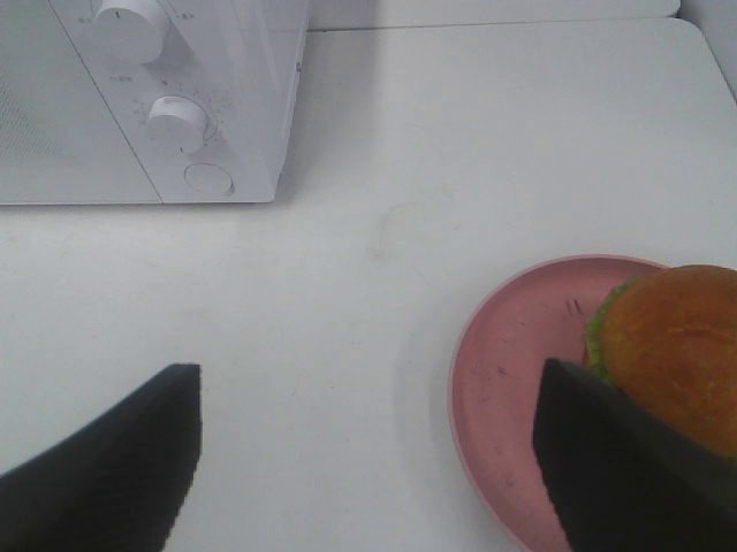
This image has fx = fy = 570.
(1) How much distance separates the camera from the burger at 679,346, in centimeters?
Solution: 28.4
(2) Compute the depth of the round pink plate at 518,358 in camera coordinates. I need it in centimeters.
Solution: 38.5
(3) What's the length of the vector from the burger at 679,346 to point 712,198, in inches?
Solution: 8.9
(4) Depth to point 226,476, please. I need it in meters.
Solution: 0.360
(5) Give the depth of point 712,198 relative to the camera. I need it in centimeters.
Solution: 45.7
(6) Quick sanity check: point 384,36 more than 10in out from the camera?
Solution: yes
